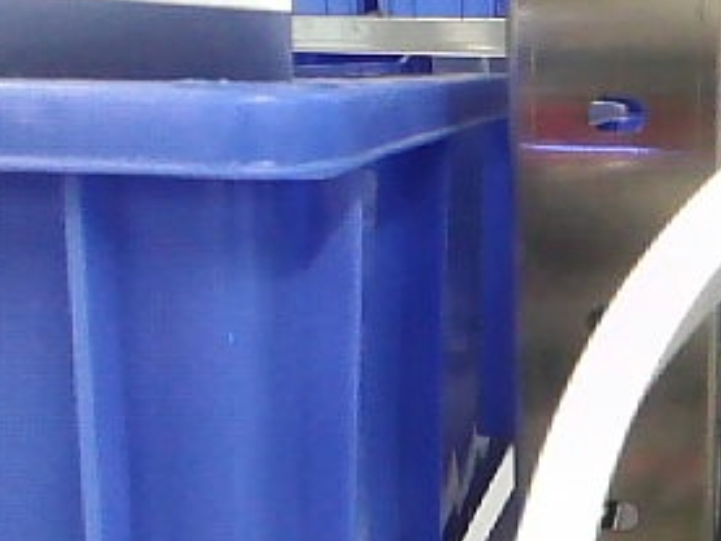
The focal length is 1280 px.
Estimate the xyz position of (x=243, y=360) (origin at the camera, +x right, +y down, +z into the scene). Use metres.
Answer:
(-0.021, 0.016, 0.237)

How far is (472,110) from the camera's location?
33.3cm

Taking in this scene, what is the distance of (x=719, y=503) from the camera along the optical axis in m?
0.31

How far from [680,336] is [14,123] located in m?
0.14

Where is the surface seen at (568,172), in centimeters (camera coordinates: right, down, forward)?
(4.6, -2.2, 28.5)

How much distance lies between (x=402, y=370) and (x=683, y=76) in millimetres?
107

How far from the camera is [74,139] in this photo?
218 mm

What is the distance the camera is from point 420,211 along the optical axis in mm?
332

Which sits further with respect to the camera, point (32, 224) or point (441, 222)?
point (441, 222)

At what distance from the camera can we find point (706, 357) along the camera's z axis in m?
0.29

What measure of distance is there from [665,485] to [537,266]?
0.06m

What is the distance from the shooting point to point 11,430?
0.24m

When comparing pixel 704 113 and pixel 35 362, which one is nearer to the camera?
pixel 35 362

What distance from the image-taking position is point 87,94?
0.22 metres

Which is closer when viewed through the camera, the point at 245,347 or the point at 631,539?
the point at 245,347

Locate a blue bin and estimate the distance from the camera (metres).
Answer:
(55, 492), 0.246 metres

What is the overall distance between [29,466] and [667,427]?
0.14 metres

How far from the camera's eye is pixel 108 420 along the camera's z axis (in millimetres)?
237
